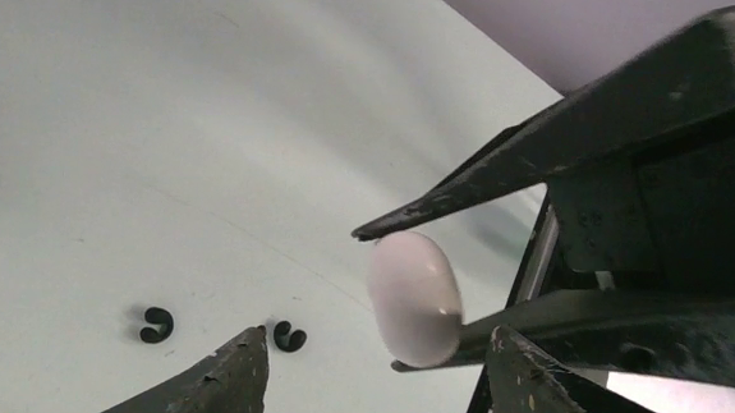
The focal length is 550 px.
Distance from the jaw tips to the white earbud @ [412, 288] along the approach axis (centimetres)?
About 1.0 cm.
